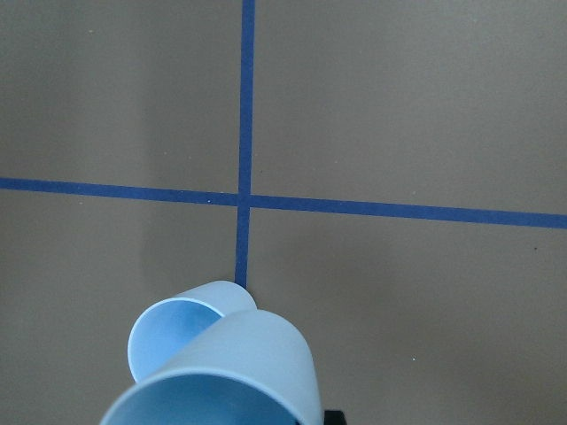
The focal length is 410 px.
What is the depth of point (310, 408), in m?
0.129
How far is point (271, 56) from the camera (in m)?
0.311
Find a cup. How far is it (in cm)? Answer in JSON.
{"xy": [175, 319], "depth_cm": 30.3}
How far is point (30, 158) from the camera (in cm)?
34.8
